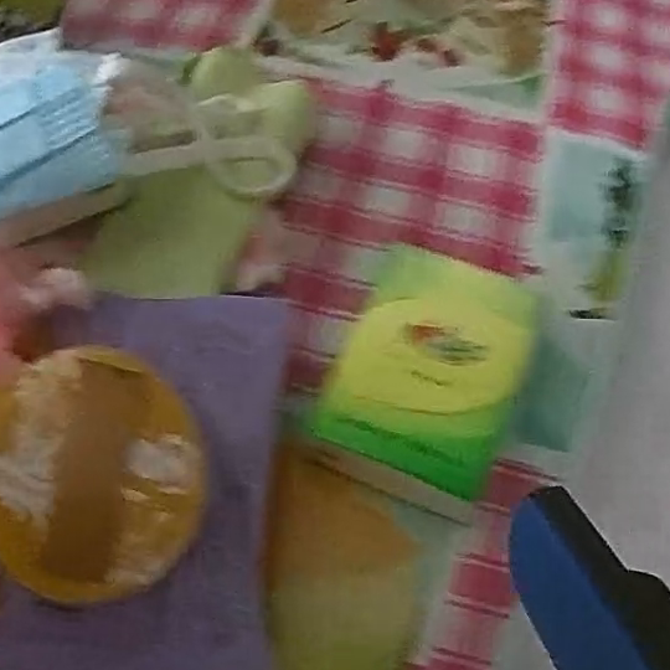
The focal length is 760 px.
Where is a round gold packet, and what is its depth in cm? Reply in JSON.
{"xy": [77, 468], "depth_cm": 14.4}
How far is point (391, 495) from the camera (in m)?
0.192
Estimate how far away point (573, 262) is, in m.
0.225
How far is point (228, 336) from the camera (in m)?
0.187
